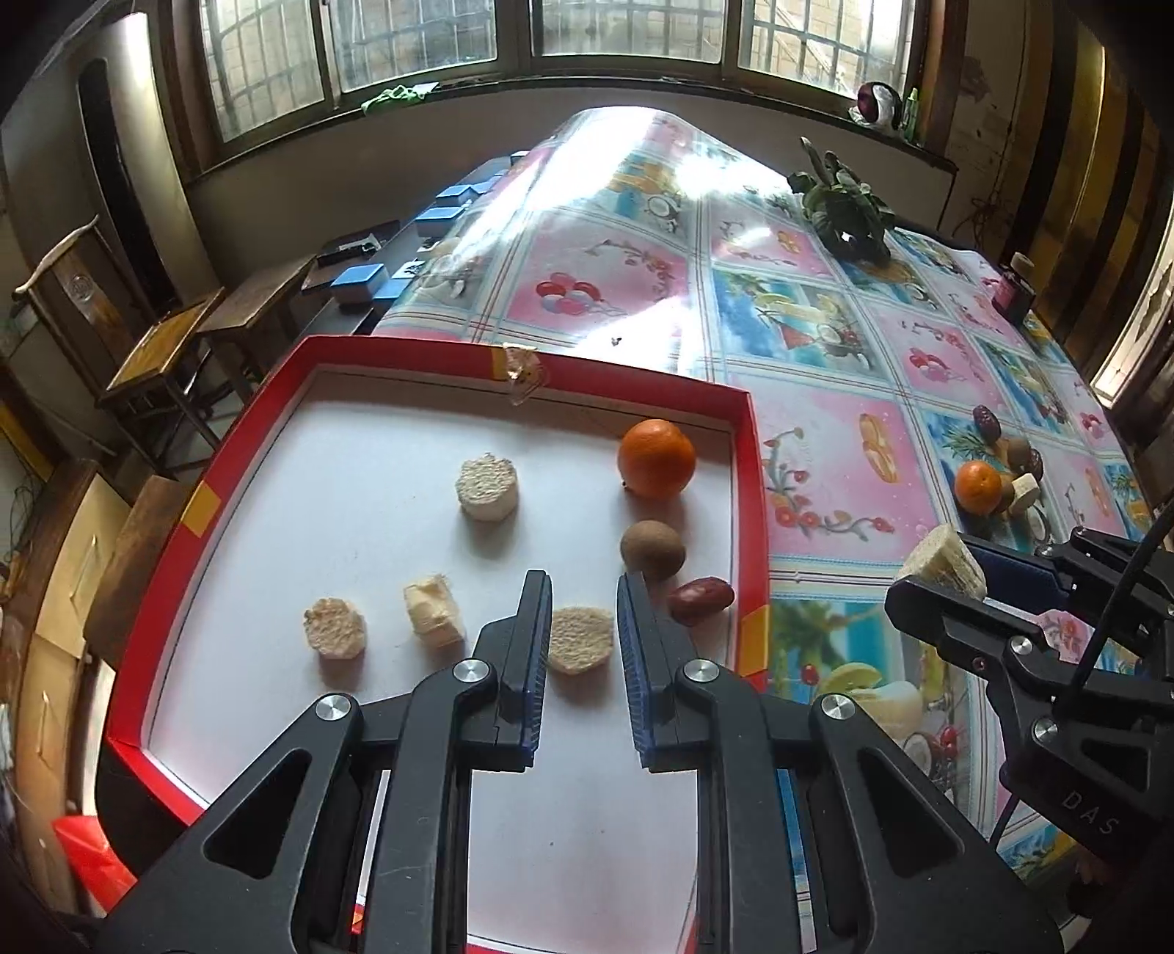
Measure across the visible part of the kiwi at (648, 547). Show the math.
True size ≈ 2.6 cm
Edges: (623, 534), (682, 565)
Apparent size = √((682 - 623)² + (565 - 534)²) = 67 px
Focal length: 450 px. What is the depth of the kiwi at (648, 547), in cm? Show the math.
Depth = focal length · true size / apparent size = 450 · 2.6 / 67 = 17.5 cm
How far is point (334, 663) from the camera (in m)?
0.153
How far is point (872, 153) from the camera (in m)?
0.861
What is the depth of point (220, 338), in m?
0.892
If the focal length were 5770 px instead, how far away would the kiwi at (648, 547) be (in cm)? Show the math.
Depth = focal length · true size / apparent size = 5770 · 2.6 / 67 = 223.9 cm
